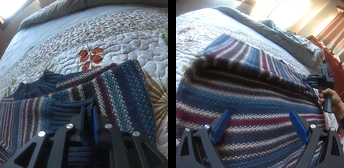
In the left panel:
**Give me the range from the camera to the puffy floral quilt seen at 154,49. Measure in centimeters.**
13.0 cm

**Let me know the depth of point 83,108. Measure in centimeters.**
10.9 cm

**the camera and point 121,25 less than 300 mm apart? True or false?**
true

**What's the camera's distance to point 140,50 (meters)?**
0.143 m

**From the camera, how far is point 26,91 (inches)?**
8.2 in

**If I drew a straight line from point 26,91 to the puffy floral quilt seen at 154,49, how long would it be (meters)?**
0.317 m

